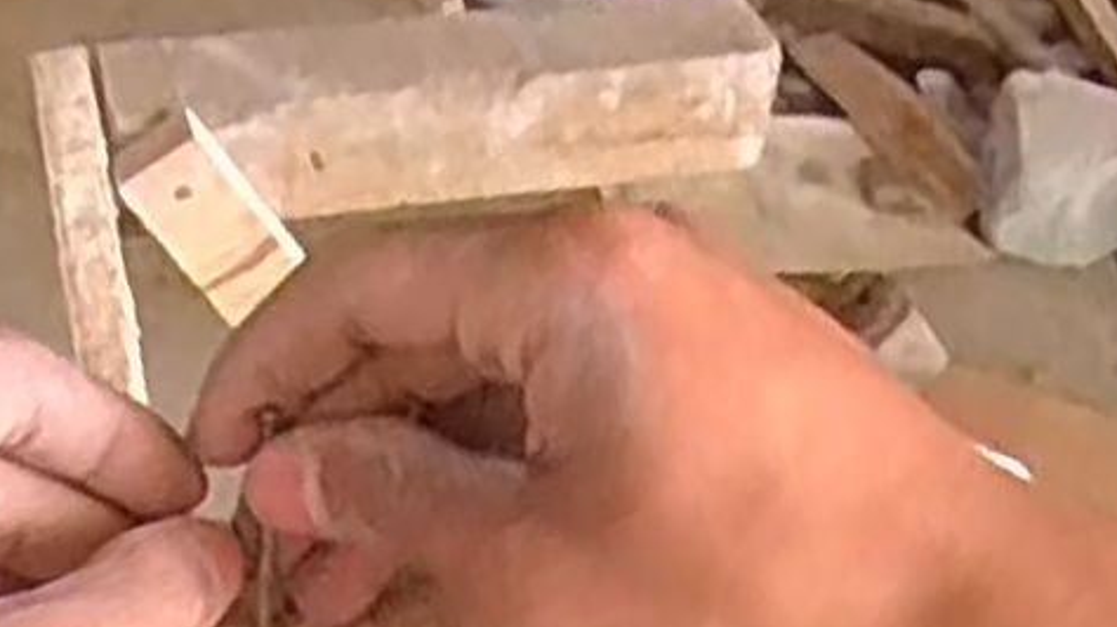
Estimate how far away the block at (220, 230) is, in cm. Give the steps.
Edge pixels: (135, 133), (270, 294)
Real size ≈ 5.8 cm
Size in the image = sqrt((270 - 135)^2 + (294 - 133)^2) = 210 px
Focal length ≈ 1880 px
Distance = focal length * real size / size in the image = 1880 * 5.8 / 210 = 51.9 cm
